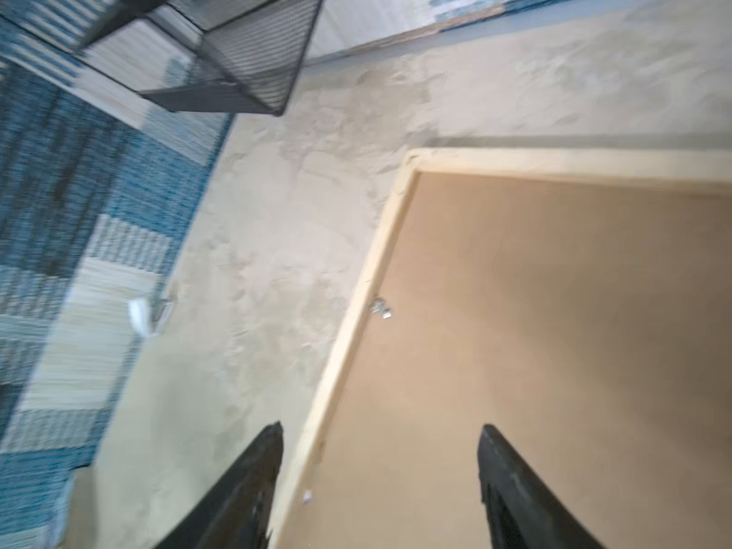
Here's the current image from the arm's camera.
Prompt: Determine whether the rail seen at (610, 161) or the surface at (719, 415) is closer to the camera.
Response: Pretty sure it's the surface at (719, 415).

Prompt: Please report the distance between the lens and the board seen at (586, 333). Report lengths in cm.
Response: Roughly 15 centimetres from the viewpoint.

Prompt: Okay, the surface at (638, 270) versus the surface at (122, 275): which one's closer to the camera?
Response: The surface at (638, 270), I think.

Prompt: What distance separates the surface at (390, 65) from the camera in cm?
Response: 31 centimetres from the camera.

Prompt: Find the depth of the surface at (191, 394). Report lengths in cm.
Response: That's 39 centimetres.

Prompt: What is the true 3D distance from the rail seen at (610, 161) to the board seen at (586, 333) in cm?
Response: The distance is about 9 centimetres.

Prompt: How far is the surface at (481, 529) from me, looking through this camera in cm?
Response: That's 16 centimetres.

